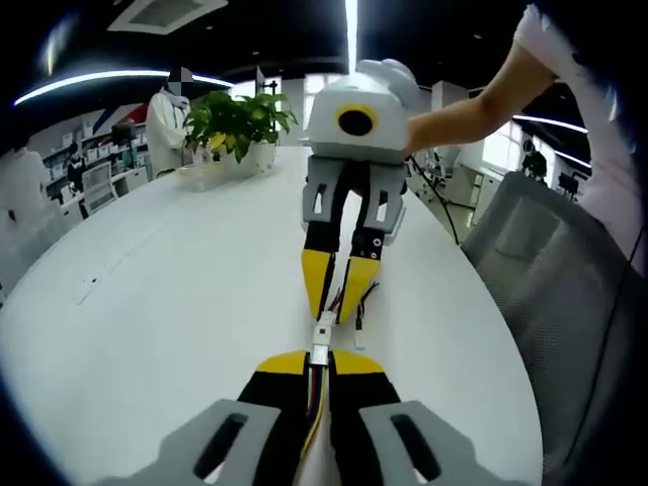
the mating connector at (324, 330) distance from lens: 0.134 meters
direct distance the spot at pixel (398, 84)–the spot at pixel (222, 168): 0.606 meters
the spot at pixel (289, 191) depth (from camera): 0.516 meters
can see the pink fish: No
